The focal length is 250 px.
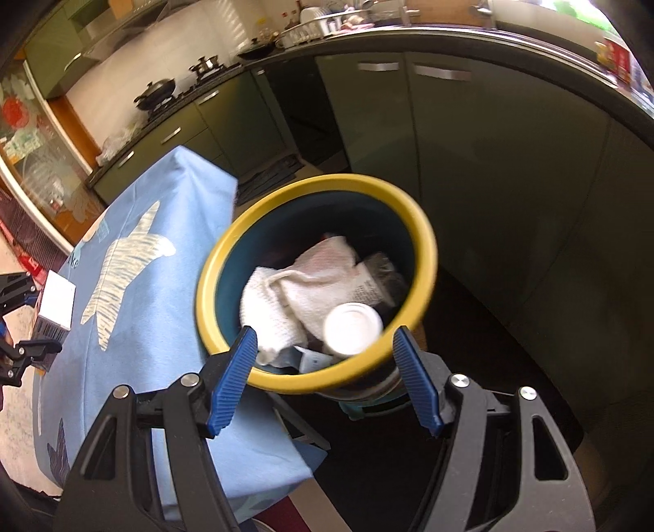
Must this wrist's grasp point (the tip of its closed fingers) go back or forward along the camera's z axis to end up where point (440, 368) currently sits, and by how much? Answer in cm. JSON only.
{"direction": "back", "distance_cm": 4.9}

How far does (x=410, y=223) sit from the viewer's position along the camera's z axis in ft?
0.682

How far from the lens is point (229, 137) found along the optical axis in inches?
54.46

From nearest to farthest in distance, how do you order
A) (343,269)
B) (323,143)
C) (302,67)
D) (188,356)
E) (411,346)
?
(411,346) → (188,356) → (343,269) → (302,67) → (323,143)

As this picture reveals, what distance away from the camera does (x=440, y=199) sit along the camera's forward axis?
58.4cm

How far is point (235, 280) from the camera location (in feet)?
0.927

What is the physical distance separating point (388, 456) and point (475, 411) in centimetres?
73.3

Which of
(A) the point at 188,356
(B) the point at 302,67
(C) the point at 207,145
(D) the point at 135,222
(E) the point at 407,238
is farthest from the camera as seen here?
(C) the point at 207,145

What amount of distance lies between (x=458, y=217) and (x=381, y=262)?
0.436 metres

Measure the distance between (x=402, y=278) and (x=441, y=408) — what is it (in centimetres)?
18.1

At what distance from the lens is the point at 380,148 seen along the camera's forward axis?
68.5 cm

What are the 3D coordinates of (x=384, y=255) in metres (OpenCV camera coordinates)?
(0.061, -0.013, 0.252)

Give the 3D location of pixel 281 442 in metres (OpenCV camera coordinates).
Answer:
(-0.035, 0.142, 0.166)

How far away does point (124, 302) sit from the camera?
0.202 m

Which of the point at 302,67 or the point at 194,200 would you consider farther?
the point at 302,67

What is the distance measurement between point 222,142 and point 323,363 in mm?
1605

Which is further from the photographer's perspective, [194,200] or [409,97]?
[409,97]

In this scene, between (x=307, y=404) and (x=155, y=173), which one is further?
(x=307, y=404)

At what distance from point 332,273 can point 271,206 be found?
11.0cm

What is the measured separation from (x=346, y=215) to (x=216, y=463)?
27.6cm

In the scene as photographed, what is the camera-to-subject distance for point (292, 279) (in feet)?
0.913

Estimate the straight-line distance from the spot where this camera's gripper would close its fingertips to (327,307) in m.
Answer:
0.118

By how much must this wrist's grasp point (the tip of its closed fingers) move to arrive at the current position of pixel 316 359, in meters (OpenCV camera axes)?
(-0.008, 0.051, 0.099)

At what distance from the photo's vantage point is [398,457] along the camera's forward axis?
1.815 ft

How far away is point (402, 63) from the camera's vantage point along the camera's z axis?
0.366 metres

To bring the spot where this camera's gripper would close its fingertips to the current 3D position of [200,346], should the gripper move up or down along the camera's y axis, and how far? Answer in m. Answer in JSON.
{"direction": "down", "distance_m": 0.035}

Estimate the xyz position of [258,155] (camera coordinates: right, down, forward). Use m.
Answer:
(-0.454, -0.777, 1.576)
